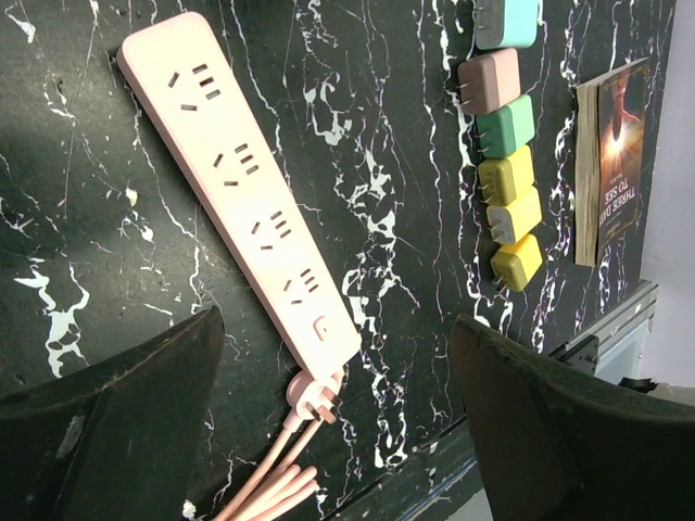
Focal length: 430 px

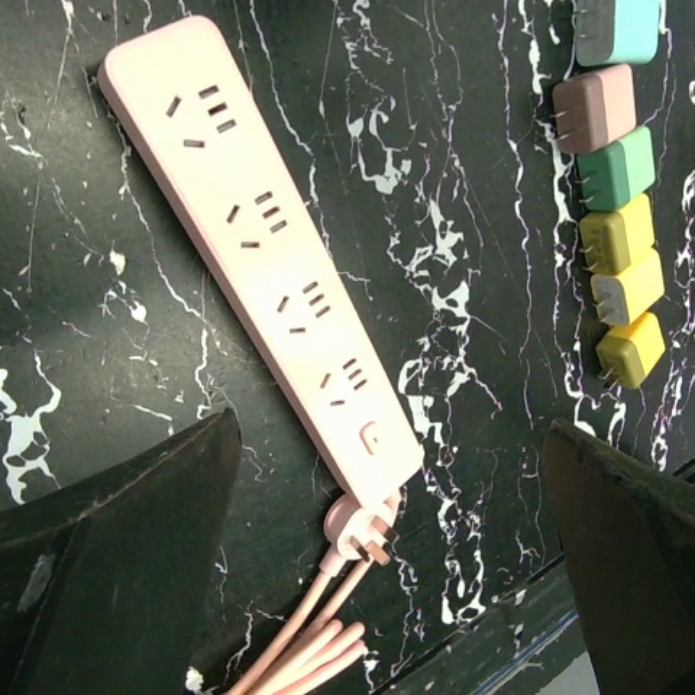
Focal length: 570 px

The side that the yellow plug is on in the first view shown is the right.
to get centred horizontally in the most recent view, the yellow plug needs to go left.
